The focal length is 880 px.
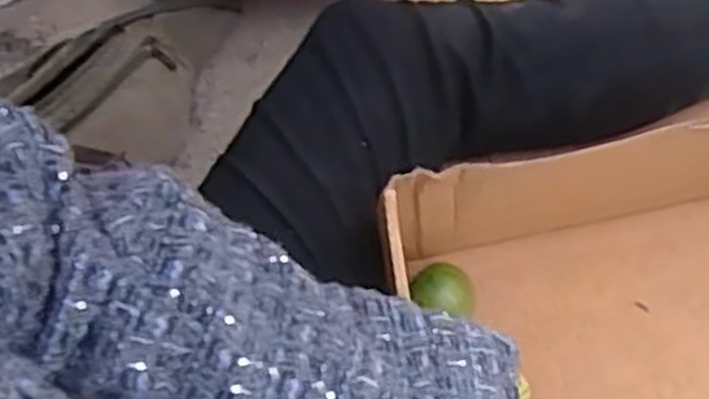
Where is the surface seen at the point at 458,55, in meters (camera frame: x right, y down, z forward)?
(0.065, -0.089, 0.541)

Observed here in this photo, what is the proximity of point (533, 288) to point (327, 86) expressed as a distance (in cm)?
17.8

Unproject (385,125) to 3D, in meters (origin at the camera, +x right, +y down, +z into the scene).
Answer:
(0.019, -0.044, 0.516)

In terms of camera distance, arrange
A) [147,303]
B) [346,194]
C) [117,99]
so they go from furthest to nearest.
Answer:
[117,99] → [346,194] → [147,303]

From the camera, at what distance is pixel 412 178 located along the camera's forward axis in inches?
18.53

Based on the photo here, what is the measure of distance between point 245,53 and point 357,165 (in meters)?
0.296

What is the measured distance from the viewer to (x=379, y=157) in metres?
0.507

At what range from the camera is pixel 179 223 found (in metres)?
0.360

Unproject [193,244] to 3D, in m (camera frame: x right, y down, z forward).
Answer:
(-0.062, 0.018, 0.352)

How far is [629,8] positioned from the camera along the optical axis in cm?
55.2

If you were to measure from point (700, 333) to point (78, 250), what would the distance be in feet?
1.233

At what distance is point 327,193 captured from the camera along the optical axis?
502 mm

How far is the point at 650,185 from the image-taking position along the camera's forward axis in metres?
0.524

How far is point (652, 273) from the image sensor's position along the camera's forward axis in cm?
54.5

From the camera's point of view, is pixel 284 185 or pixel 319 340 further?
pixel 284 185

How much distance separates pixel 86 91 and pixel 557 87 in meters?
0.351

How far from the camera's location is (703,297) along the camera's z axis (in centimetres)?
53.3

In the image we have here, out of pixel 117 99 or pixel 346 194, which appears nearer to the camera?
pixel 346 194

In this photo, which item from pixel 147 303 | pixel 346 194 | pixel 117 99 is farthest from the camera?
pixel 117 99

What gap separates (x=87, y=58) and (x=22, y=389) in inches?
17.82

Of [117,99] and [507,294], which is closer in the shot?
[507,294]

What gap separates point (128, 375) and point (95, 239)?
0.053 meters

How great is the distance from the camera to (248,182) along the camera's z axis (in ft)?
1.714
